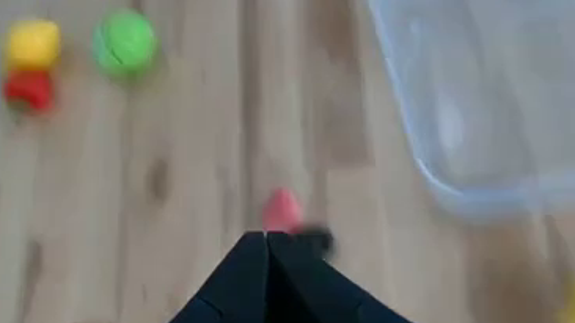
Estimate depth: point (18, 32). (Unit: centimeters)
41 cm
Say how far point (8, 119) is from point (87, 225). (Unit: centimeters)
14 cm
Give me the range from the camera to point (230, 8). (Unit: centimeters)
41 cm
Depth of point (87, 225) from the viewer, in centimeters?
37 cm
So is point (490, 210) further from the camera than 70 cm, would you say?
No
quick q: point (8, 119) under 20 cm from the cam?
No
